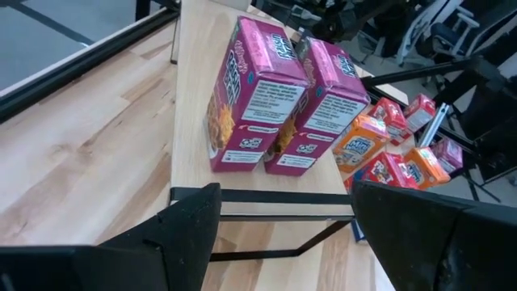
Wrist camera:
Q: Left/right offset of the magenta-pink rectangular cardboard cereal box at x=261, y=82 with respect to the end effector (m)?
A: left: 0.010 m
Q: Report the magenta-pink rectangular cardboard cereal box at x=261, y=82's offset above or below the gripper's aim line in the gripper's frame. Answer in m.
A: up: 0.037 m
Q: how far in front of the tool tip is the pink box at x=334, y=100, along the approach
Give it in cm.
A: 10.4 cm
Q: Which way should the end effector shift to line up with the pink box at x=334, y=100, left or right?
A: right
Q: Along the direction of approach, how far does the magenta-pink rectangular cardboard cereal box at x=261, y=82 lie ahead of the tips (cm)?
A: 8.2 cm
